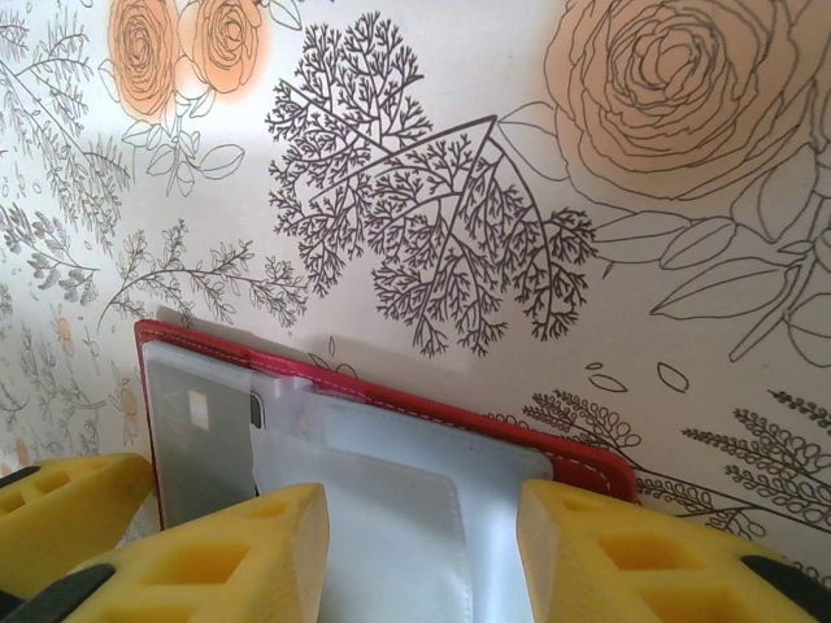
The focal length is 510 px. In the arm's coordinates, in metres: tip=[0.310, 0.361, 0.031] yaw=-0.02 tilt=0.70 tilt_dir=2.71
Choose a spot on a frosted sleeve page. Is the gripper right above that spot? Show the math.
Frosted sleeve page: pixel (416, 480)
Spot straight below the gripper: (455, 481)
Offset right in the image ≈ -0.009 m
Offset up in the image ≈ -0.002 m
Image right, in the arm's axes = (cos(yaw), sin(yaw)) = (cos(-0.02), sin(-0.02)) = (1.000, -0.020)
Image up, in the arm's axes = (-sin(yaw), cos(yaw)) = (0.020, 1.000)
Move = offset right · image right + offset up · image up = -0.009 · (1.000, -0.020) + (-0.002) · (0.020, 1.000) = (-0.009, -0.002) m
New position = tip + move = (0.310, 0.361) + (-0.009, -0.002) = (0.301, 0.359) m
Length of the move = √((-0.009)² + (-0.002)²) = 0.009 m
Lined up (within 0.02 m)? 0.009 < 0.02, so yes
